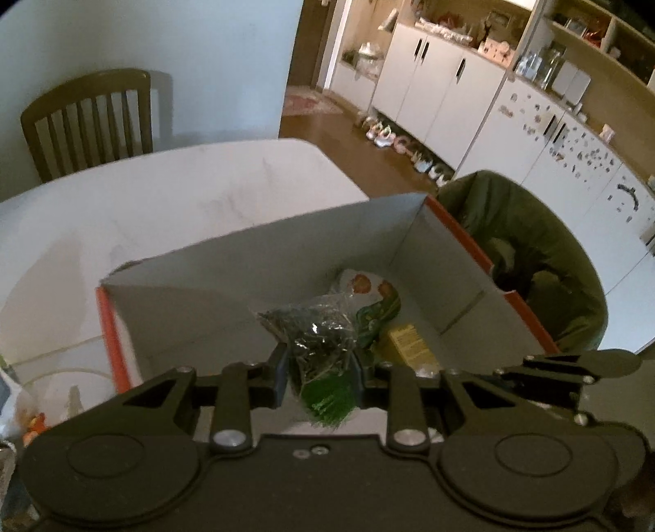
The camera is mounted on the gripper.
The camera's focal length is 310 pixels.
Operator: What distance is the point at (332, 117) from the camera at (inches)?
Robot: 91.9
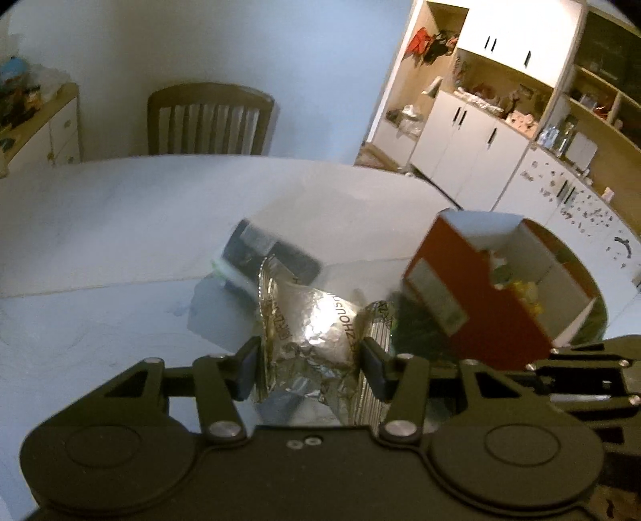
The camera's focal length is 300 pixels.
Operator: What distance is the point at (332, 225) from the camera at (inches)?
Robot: 17.3
